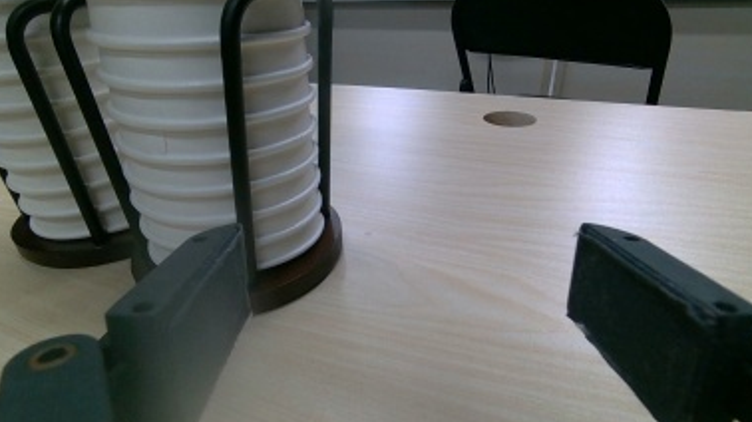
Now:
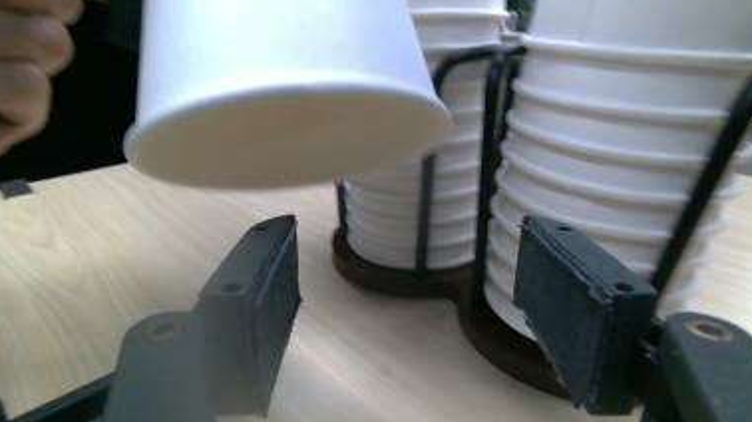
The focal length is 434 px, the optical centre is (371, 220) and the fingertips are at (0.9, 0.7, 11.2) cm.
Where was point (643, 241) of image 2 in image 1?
[219, 164]
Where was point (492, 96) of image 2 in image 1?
[65, 51]
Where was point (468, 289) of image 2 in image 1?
[142, 245]
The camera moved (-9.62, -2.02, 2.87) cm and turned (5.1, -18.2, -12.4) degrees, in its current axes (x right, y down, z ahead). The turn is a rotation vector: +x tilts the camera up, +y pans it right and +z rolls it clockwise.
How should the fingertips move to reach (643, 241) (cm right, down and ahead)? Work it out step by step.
In image 1: (219, 164)
Lens distortion: small
Corrected for the turn = (219, 164) rotated by (-5.1, 18.2, 12.4) degrees = (373, 190)
Parallax in x = 373 − 643 = -270 px
Pixels from centre = 373 − 371 = 2 px
Depth = (focal length × move right − pixels from centre × move ahead) / parallax = (434 × (-9.62) − 2 × 2.87) / (-270) = (-4175.08 − 5.74) / (-270) = -4180.82 / (-270) = 15.5 cm
Right of the camera = (x − centre x) × depth / focal length = (643 − 371) × 15.5 / 434 = 9.7 cm
Down from the camera = (y − centre y) × depth / focal length = (241 − 220) × 15.5 / 434 = 0.8 cm
Offset = (right, down, depth) − fingertips = (9.7, 0.8, 15.5) − (0.9, 0.7, 11.2) = (8.8, 0.1, 4.3) cm
If I closed now, would that point be between the fingertips? no
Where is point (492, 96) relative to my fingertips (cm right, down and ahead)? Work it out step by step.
In image 1: (65, 51)
Lens distortion: small
Corrected for the turn = (65, 51) rotated by (-5.1, 18.2, 12.4) degrees = (274, 75)
Parallax in x = 274 − 492 = -218 px
Pixels from centre = 274 − 371 = -97 px
Depth = (focal length × move right − pixels from centre × move ahead) / parallax = (434 × (-9.62) − (-97) × 2.87) / (-218) = (-4175.08 − (-278.39)) / (-218) = -3896.69 / (-218) = 17.9 cm
Right of the camera = (x − centre x) × depth / focal length = (492 − 371) × 17.9 / 434 = 5.0 cm
Down from the camera = (y − centre y) × depth / focal length = (96 − 220) × 17.9 / 434 = -5.1 cm
Offset = (right, down, depth) − fingertips = (5.0, -5.1, 17.9) − (0.9, 0.7, 11.2) = (4.1, -5.8, 6.7) cm
If I closed now, would that point be between the fingertips? no
